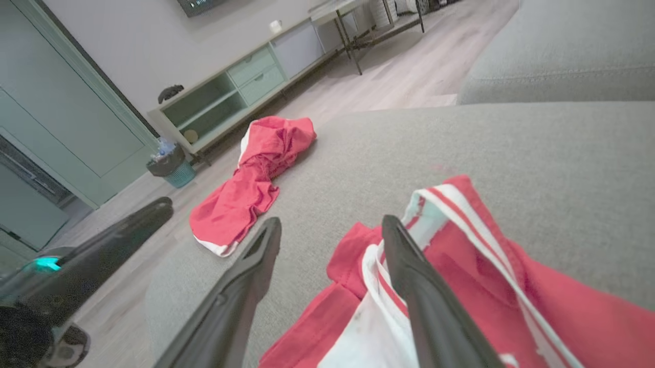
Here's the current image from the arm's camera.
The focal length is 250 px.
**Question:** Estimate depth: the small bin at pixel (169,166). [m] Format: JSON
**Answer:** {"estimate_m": 1.68}

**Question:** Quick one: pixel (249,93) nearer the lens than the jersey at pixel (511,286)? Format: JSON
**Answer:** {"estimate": false}

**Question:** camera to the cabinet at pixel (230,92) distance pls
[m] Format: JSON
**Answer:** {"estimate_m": 1.90}

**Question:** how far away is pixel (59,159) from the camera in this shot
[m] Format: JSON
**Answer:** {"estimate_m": 2.12}

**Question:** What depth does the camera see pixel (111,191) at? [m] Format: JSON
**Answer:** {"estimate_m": 2.42}

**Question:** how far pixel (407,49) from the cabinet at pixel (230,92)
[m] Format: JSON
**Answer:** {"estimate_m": 1.39}

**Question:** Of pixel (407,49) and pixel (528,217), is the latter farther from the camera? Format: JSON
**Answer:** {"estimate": false}

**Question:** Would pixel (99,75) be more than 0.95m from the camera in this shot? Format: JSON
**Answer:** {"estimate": true}

